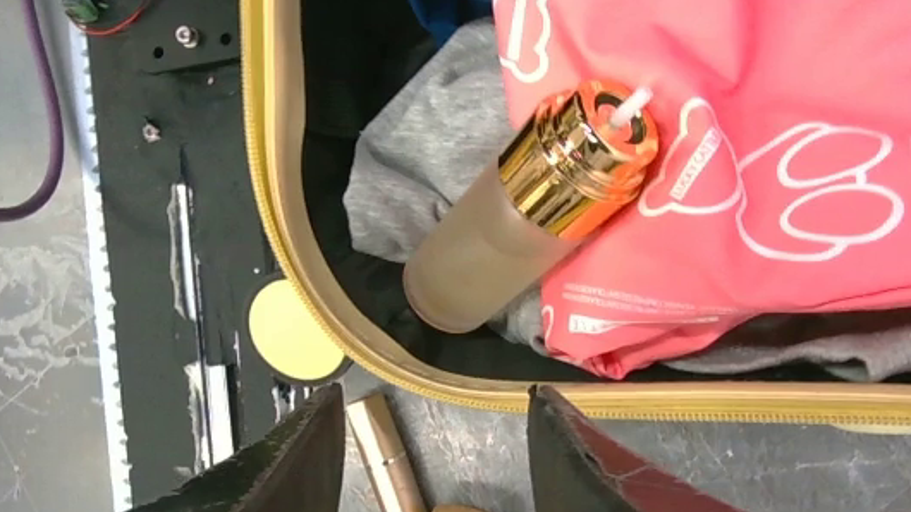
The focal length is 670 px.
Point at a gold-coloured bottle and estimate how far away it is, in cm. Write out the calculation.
Position in the image: (571, 169)
Edge pixels: (498, 161), (573, 249)
Size in the image = √((573 − 498)² + (249 − 161)²) = 116 px
Actual size ≈ 3.1 cm
Distance from the camera = focal length × actual size ÷ size in the image = 670 × 3.1 ÷ 116 = 17.9 cm
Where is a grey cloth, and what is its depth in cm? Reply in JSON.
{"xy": [430, 143], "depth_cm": 22.9}
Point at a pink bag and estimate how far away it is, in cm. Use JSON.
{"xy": [808, 40], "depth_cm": 18.1}
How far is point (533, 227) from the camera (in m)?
0.180
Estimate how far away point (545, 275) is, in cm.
19.9
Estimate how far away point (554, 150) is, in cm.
16.6
